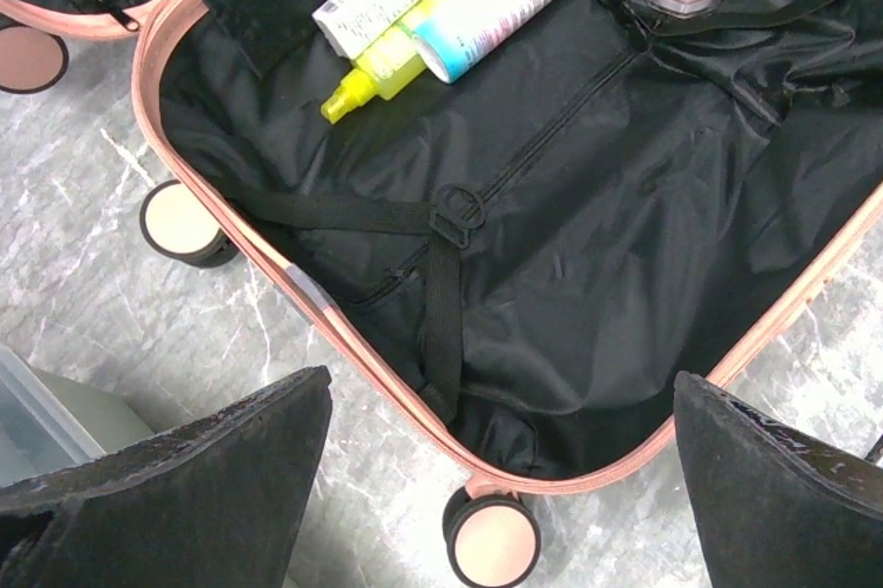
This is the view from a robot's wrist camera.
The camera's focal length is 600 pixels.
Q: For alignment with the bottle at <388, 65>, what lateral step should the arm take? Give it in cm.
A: 9.8 cm to the left to line up with the bottle at <388, 65>.
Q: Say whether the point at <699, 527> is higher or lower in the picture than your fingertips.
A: The point at <699, 527> is lower in the picture.
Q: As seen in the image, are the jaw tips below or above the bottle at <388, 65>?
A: In the image, the jaw tips are below the bottle at <388, 65>.
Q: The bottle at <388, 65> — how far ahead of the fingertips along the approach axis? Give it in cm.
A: 34.0 cm more.
